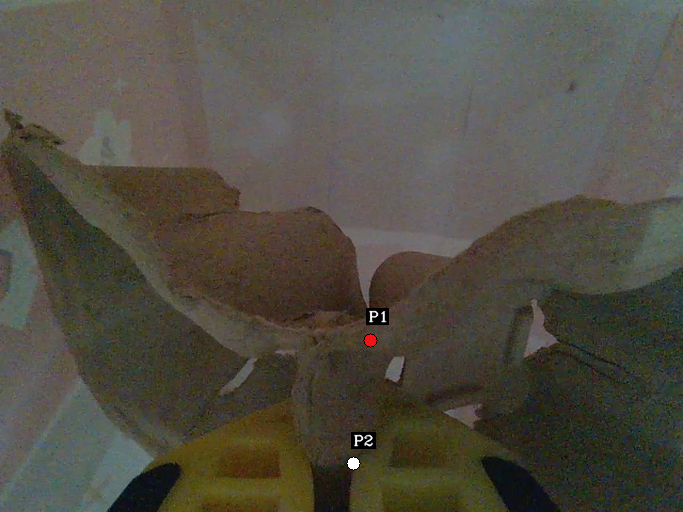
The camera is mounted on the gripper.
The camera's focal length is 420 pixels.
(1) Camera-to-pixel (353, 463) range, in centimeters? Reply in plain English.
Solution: From the lens, pixel (353, 463) is about 6.3 cm away.
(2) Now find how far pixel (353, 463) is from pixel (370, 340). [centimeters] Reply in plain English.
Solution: Straight-line distance, pixel (370, 340) to pixel (353, 463): 1.9 cm.
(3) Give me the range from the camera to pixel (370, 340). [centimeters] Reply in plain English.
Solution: From the viewpoint of this photo, pixel (370, 340) is 6.2 cm away.
